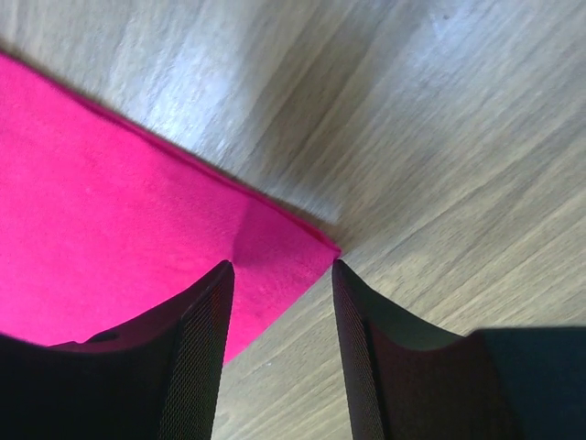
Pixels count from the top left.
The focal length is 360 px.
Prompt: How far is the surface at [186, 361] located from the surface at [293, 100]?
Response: Roughly 8 centimeters

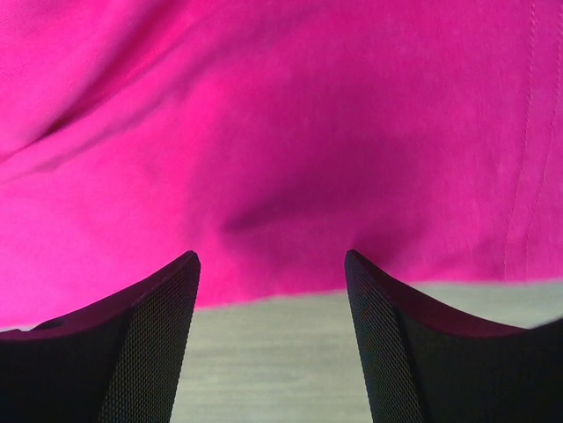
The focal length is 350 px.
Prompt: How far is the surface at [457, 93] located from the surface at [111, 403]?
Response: Roughly 13 centimeters

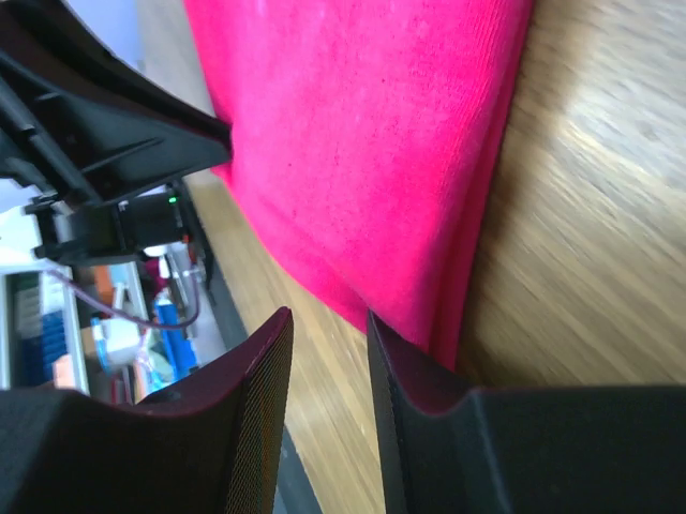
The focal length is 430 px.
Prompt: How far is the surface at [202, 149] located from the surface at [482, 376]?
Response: Roughly 19 centimeters

